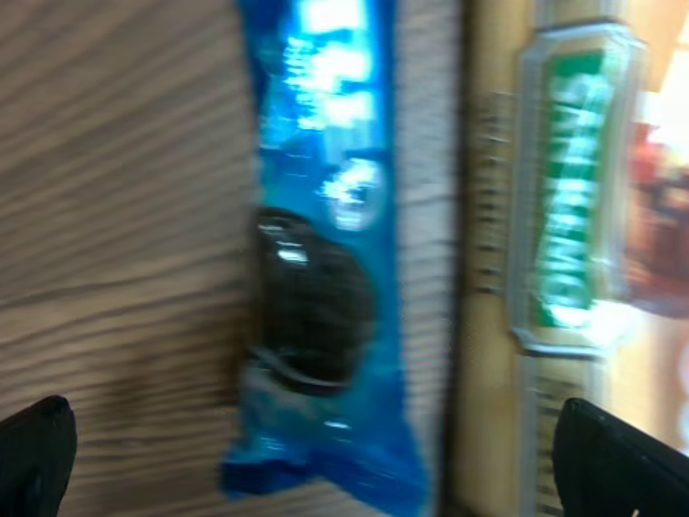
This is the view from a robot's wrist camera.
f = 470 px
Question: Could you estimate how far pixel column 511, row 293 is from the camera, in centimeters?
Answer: It's about 12.9 cm away.

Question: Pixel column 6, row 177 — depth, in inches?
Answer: About 6.1 in from the camera.

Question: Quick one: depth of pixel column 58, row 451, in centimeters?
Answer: Roughly 7.9 cm from the viewpoint.

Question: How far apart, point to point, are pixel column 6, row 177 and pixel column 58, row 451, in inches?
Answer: Approximately 4.7 in.

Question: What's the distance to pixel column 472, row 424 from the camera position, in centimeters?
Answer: Pixel column 472, row 424 sits about 14.3 cm away.

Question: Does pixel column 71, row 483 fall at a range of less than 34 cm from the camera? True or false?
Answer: true

